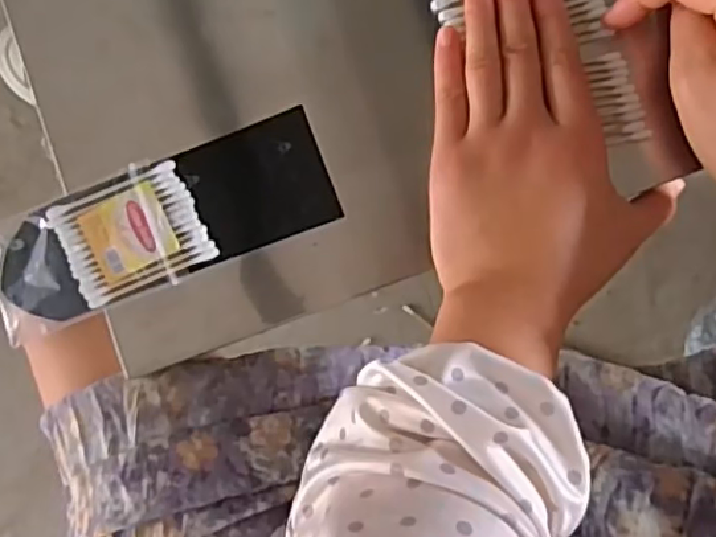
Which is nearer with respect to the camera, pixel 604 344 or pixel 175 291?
pixel 175 291

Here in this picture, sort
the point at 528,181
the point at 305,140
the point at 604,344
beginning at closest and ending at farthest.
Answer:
the point at 528,181 < the point at 305,140 < the point at 604,344

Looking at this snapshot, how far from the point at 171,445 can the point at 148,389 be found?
0.034m

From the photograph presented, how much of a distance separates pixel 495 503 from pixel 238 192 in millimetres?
207

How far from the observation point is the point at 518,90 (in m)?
0.351

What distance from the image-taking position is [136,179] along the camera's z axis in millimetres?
388

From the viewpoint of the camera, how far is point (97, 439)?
408 mm

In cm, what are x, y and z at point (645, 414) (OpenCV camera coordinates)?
(14.8, 7.4, 41.1)

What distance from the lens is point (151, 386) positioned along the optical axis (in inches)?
16.29

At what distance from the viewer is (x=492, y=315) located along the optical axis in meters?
0.322

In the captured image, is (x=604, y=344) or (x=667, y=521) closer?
(x=667, y=521)

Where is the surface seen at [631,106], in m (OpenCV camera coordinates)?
(0.130, -0.078, 0.365)

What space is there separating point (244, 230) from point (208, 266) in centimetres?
2.6

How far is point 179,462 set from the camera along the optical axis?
15.56 inches

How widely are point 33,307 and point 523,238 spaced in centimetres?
25.1

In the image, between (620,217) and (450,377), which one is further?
(620,217)

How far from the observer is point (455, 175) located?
0.353 m

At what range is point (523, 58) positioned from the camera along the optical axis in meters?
0.351

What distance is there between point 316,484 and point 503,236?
0.136m

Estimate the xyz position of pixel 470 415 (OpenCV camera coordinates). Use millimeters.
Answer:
(36, 47, 255)

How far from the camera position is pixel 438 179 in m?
0.360

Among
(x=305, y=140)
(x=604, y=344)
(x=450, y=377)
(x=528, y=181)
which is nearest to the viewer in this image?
(x=450, y=377)

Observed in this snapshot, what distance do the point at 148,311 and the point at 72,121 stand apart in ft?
0.363
